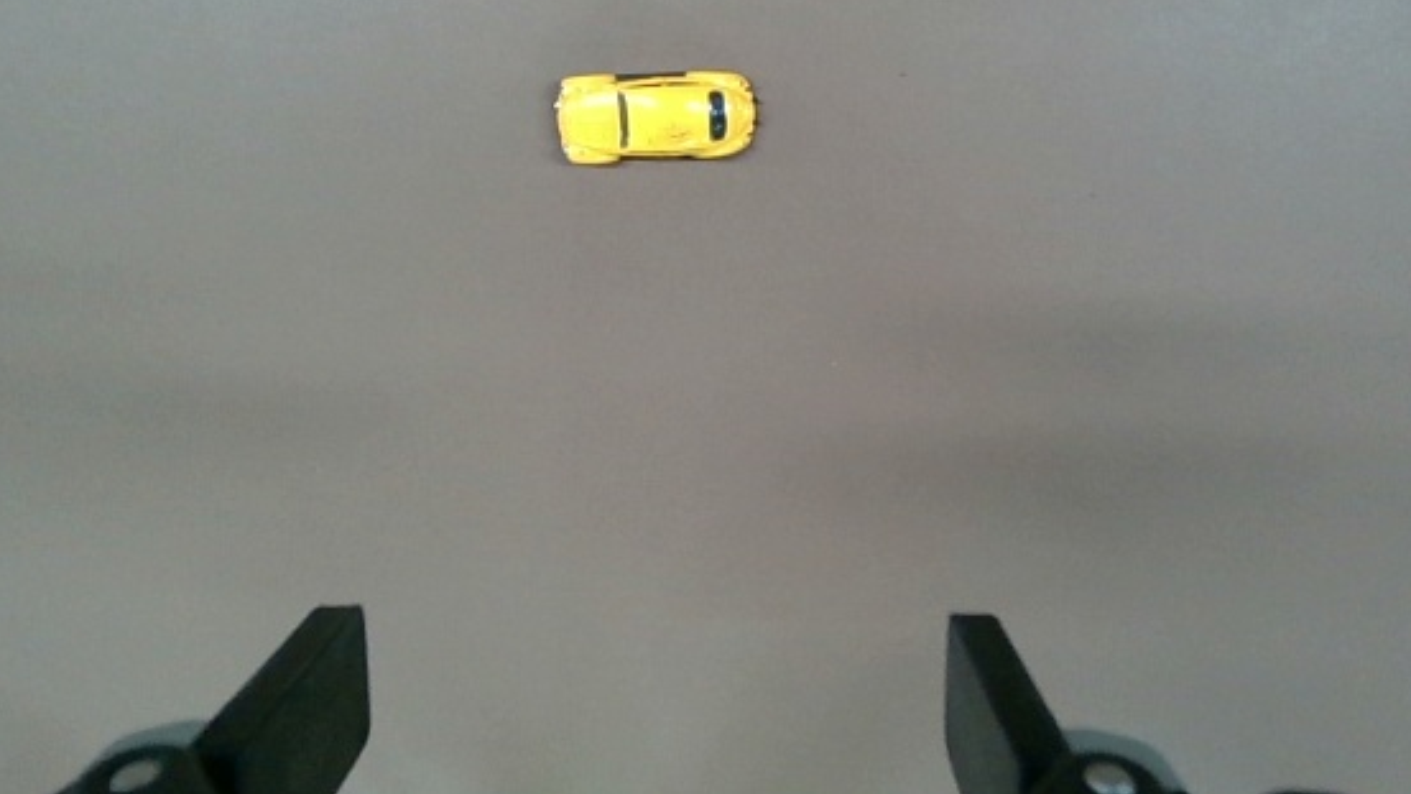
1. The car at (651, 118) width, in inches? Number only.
1.7
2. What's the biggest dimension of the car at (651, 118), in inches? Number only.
4.2
